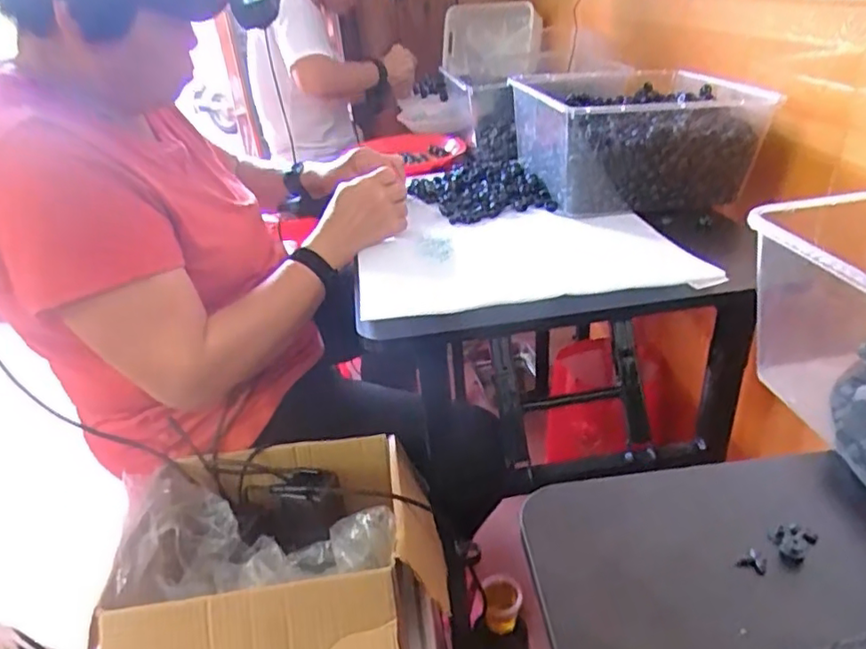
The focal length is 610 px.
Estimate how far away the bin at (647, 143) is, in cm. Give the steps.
Endpoints: (514, 107), (783, 99)
True span ≈ 41.6 cm
Apparent span = √((783 − 514)² + (107 − 99)²) = 269 px
Depth = focal length × true span ÷ apparent span = 610 × 41.6 ÷ 269 = 94.3 cm
